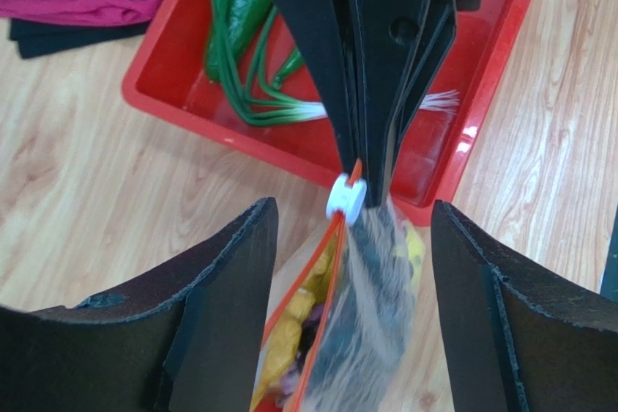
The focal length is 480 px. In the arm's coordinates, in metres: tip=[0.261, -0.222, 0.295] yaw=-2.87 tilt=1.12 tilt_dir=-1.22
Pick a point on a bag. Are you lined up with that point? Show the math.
Bag: pixel (338, 326)
Where the gripper would land if lowered vertically: (362, 220)
Offset right in the picture ≈ -0.010 m
Offset up in the picture ≈ -0.037 m
Picture right, in the arm's axes = (cos(yaw), sin(yaw)) = (cos(-2.87), sin(-2.87)) = (-0.963, -0.268)
Picture up, in the arm's axes = (-sin(yaw), cos(yaw)) = (0.268, -0.963)
Move = offset right × picture right + offset up × picture up = -0.010 × (-0.963, -0.268) + (-0.037) × (0.268, -0.963) = (0.000, 0.038) m
New position = tip + move = (0.261, -0.222) + (0.000, 0.038) = (0.261, -0.184) m
Length of the move = √(0.000² + 0.038²) = 0.038 m
Lined up (within 0.02 m)? 0.038 ≥ 0.02, so no
